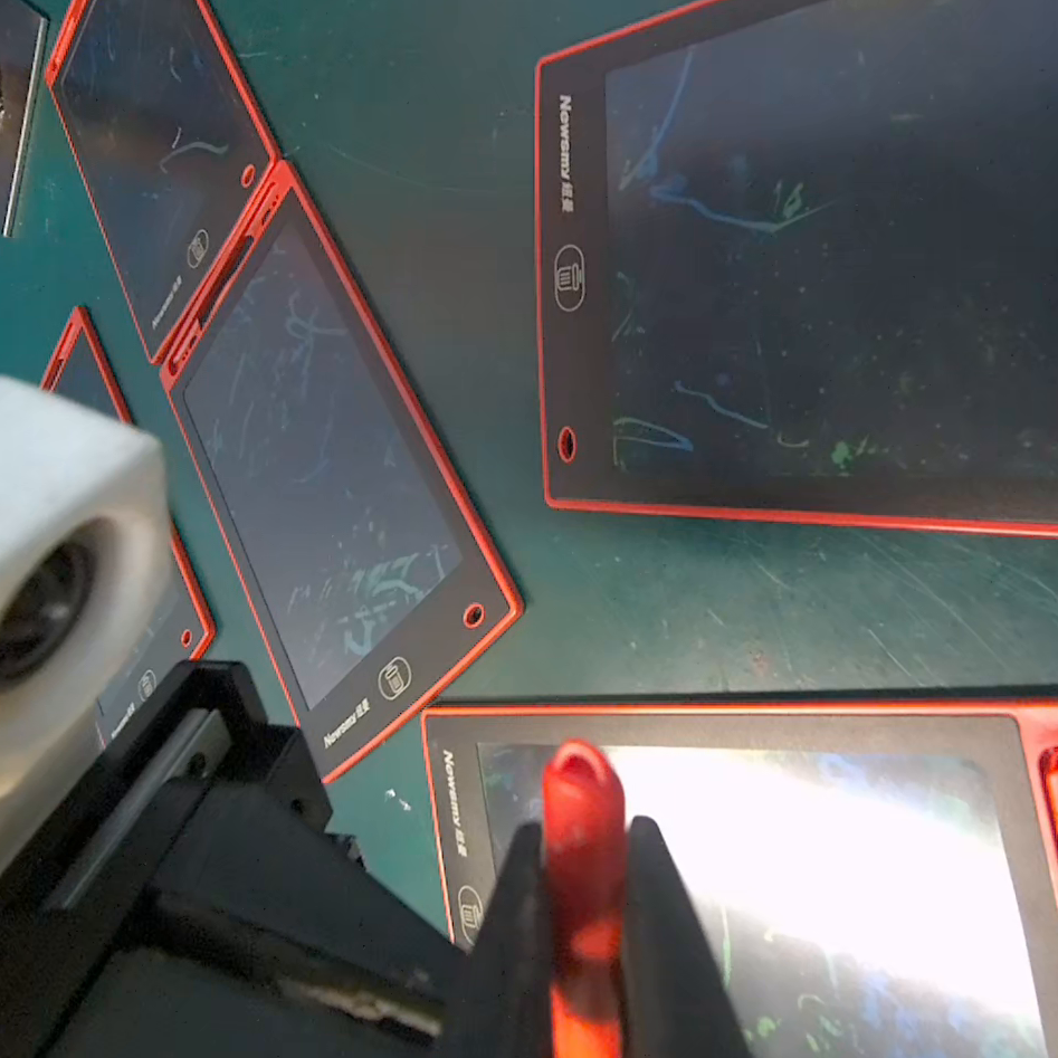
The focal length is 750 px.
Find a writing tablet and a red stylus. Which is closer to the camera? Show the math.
Writing tablet: pixel (356, 541), depth ≈ 31.9 cm
Red stylus: pixel (587, 811), depth ≈ 8.4 cm
Compare the depths: 8.4 < 31.9
Answer: red stylus
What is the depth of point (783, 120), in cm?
21.4
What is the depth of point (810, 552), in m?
0.213
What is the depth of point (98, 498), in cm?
8.0
